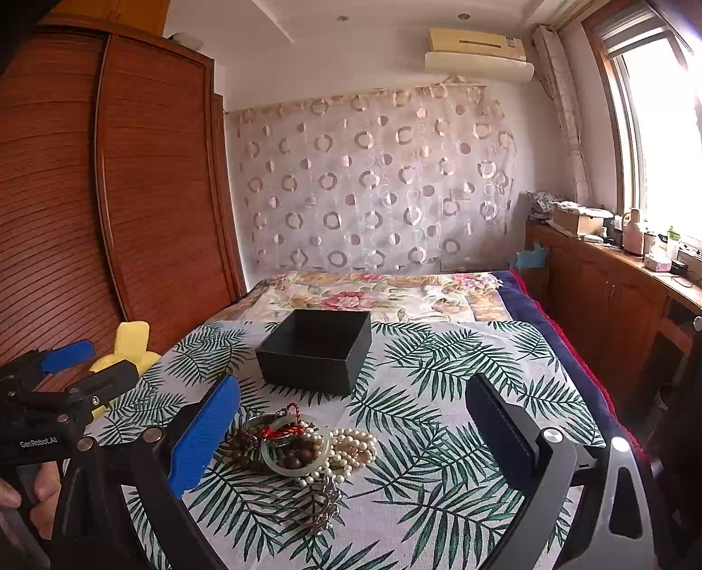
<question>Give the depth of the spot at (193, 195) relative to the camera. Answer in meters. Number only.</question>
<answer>1.13</answer>
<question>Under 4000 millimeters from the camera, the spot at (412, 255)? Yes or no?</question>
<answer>Yes.</answer>
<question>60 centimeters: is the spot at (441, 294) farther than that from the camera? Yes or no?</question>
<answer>Yes.</answer>
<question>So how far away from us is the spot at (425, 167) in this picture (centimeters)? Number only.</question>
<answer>194</answer>
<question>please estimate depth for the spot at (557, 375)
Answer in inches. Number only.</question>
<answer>11</answer>
